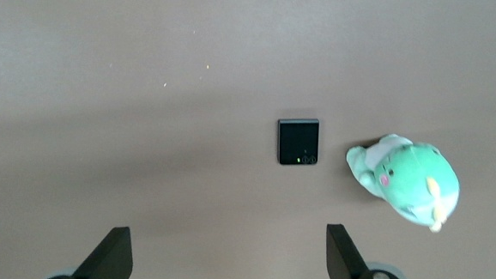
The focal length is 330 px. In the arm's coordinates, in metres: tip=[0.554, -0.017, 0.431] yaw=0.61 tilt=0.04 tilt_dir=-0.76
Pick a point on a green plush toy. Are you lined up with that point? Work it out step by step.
Green plush toy: pixel (408, 173)
Where the gripper would land: (240, 107)
Offset right in the image ≈ 0.226 m
Offset up in the image ≈ -0.070 m
Image right, in the arm's axes = (cos(yaw), sin(yaw)) = (cos(0.61), sin(0.61)) = (0.820, 0.573)
Image up, in the arm's axes = (-sin(yaw), cos(yaw)) = (-0.573, 0.820)
Move = offset right · image right + offset up · image up = 0.226 · (0.820, 0.573) + (-0.070) · (-0.573, 0.820) = (0.225, 0.072) m
Goal = tip + move = (0.554, -0.017) + (0.225, 0.072) = (0.779, 0.055) m
Distance to move = √(0.225² + 0.072²) = 0.236 m
Lined up (within 0.02 m)? 0.236 ≥ 0.02, so no
